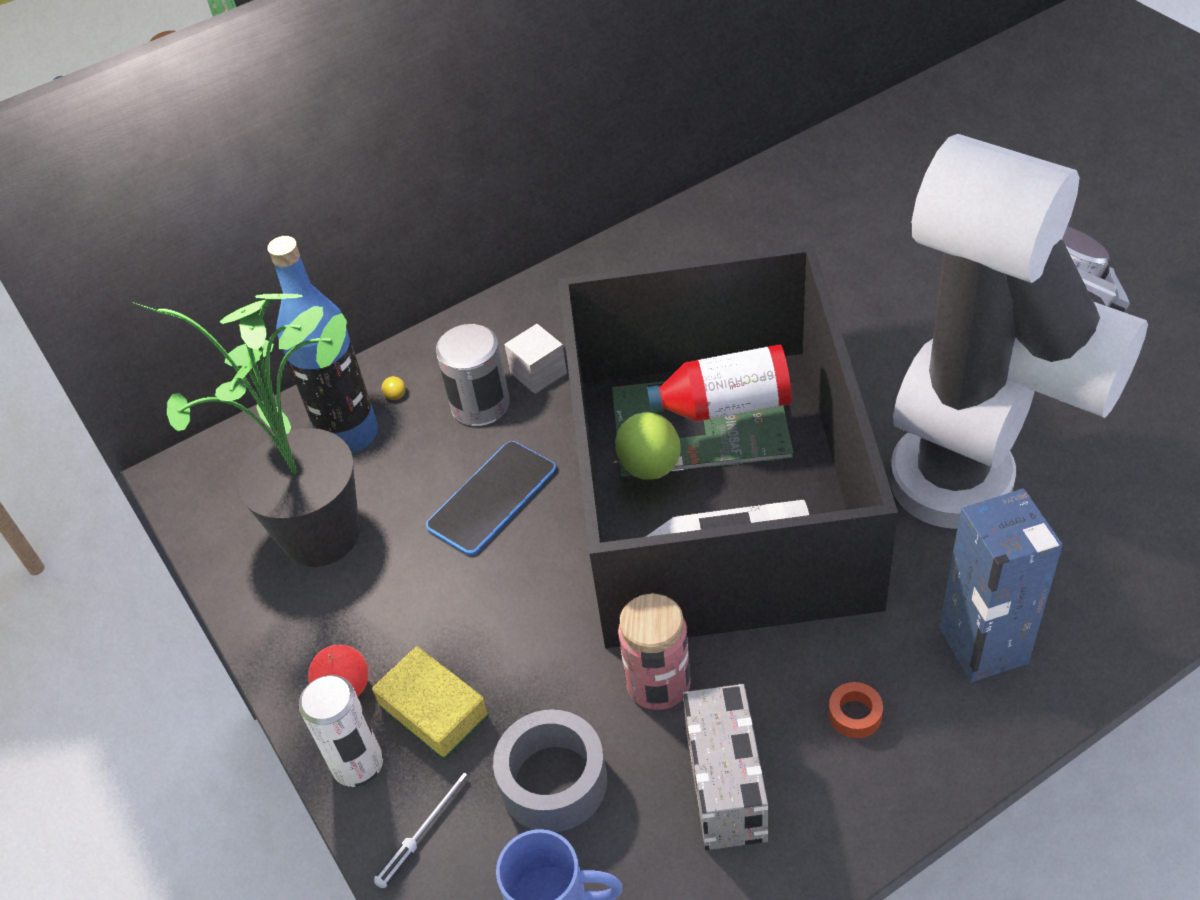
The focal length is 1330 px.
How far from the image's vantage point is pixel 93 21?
11.753 ft

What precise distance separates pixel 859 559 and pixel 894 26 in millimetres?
974

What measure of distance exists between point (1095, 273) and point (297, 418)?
98.1cm

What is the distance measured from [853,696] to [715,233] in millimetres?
743

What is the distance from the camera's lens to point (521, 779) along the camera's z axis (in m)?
1.32

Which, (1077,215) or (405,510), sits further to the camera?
(1077,215)

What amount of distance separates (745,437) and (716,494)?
0.09 m

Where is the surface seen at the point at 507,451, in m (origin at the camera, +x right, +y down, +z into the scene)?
(-0.111, 0.002, 1.592)

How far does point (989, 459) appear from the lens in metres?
1.37

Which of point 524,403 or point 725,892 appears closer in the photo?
point 725,892

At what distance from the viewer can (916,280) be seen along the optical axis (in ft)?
5.68

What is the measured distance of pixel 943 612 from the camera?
136.0cm

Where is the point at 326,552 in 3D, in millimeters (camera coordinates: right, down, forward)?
(-308, 115, 1493)

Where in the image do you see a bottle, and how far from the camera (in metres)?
(725, 385), 1.473 metres

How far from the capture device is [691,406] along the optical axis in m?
1.48

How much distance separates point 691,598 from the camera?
4.440 ft

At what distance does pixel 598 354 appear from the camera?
5.333 ft
